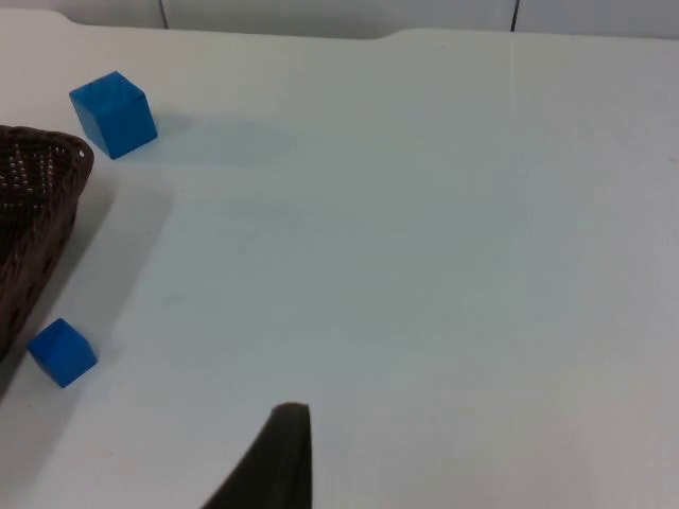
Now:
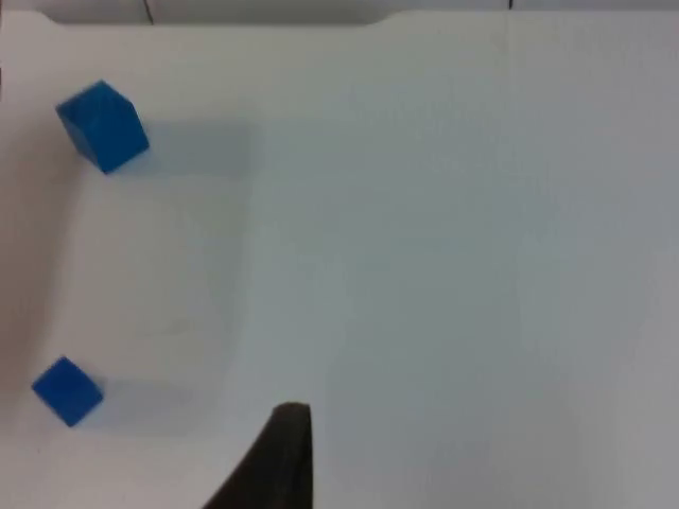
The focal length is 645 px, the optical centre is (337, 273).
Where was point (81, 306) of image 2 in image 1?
[81, 277]
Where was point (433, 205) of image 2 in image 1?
[426, 203]
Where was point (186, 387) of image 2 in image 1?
[178, 356]
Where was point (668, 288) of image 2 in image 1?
[647, 290]
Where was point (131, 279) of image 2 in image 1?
[131, 255]
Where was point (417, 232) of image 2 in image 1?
[409, 227]
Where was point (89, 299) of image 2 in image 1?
[89, 271]
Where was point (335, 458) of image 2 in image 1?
[319, 428]
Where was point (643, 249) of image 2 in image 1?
[624, 253]
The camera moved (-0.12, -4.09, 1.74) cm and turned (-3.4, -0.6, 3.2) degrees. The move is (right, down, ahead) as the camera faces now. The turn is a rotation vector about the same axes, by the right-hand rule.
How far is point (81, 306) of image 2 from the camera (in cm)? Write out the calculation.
Same point in image 1: (81, 277)
Lens distortion: small
With the camera's turn undone = (81, 277) rotated by (3.4, 0.6, -3.2) degrees = (88, 253)
Disparity in y = 253 - 306 = -53 px
Pixels from centre = 253 - 273 = -20 px
Depth = (focal length * move down - pixels from centre * move ahead) / disparity = (645 * (-4.09) - (-20) * 1.74) / (-53) = (-2638.05 - (-34.8)) / (-53) = -2603.25 / (-53) = 49.1 cm
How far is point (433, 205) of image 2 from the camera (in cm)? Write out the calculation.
Same point in image 1: (426, 203)
Lens distortion: small
With the camera's turn undone = (426, 203) rotated by (3.4, 0.6, -3.2) degrees = (429, 159)
Disparity in y = 159 - 205 = -46 px
Pixels from centre = 159 - 273 = -114 px
Depth = (focal length * move down - pixels from centre * move ahead) / disparity = (645 * (-4.09) - (-114) * 1.74) / (-46) = (-2638.05 - (-198.36)) / (-46) = -2439.69 / (-46) = 53.0 cm
